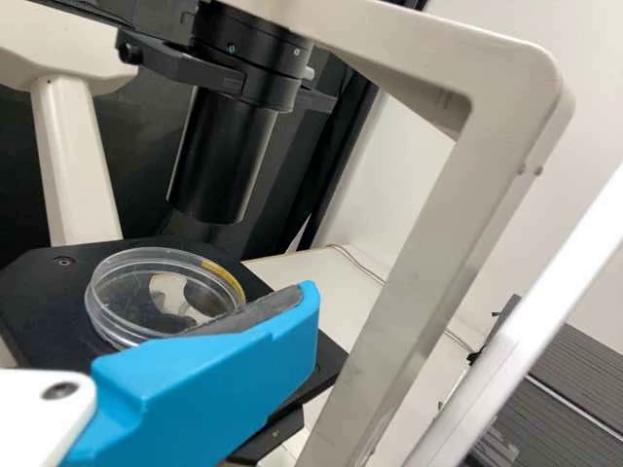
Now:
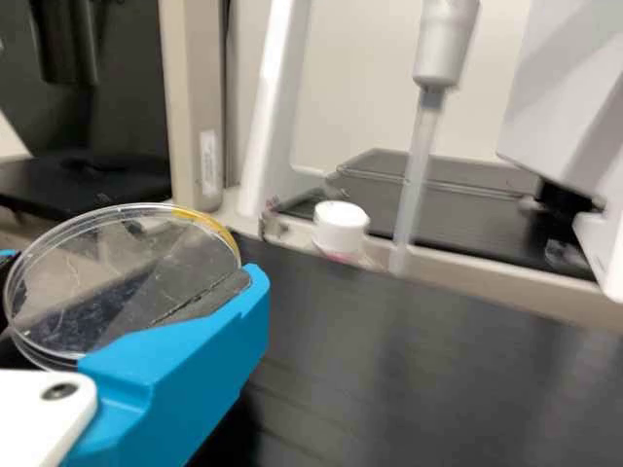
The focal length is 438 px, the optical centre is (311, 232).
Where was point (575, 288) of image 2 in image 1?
out of view
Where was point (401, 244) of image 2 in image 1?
out of view
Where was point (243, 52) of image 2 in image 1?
[384, 118]
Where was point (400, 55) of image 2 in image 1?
[569, 187]
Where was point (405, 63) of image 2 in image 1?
[572, 198]
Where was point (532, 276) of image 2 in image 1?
out of view
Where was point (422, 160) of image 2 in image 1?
out of view
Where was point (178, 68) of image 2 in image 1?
[410, 311]
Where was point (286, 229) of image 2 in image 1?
out of view
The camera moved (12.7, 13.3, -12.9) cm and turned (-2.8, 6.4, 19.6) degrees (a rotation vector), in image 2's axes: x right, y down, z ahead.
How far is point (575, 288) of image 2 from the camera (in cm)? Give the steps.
In image 1: out of view, so can't triangulate
Depth ~ 31.9 cm
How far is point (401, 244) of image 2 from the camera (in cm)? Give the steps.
In image 1: out of view, so can't triangulate
Depth ~ 35.6 cm
